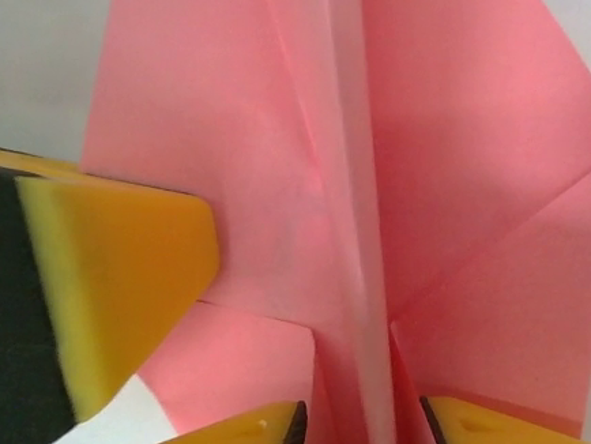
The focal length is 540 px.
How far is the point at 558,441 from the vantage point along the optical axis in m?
0.068

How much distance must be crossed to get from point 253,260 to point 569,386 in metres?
0.064

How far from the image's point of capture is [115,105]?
0.124 metres

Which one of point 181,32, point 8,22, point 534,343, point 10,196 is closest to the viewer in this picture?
point 10,196

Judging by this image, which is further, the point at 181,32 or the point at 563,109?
the point at 181,32

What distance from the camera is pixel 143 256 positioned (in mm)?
87

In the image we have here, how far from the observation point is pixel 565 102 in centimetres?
9.6

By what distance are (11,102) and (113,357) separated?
0.086 m

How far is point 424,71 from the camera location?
0.105 meters

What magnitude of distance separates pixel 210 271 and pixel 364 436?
4.3 cm

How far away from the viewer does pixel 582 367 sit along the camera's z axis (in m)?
0.091

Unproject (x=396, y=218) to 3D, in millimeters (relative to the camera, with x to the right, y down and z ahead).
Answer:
(20, -1, 104)

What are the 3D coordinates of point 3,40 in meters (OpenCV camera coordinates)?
(-0.072, -0.045, 0.140)

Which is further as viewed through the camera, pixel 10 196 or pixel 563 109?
pixel 563 109

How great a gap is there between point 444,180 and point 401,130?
0.013 metres

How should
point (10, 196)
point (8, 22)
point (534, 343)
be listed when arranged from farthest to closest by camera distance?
point (8, 22)
point (534, 343)
point (10, 196)

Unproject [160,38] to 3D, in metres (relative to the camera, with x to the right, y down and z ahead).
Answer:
(-0.029, -0.040, 0.121)

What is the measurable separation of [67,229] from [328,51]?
6.2 centimetres

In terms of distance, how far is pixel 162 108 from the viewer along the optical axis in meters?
0.120

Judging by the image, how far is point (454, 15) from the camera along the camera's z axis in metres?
0.103

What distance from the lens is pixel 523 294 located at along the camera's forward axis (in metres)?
0.096

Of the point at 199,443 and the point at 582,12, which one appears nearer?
the point at 199,443
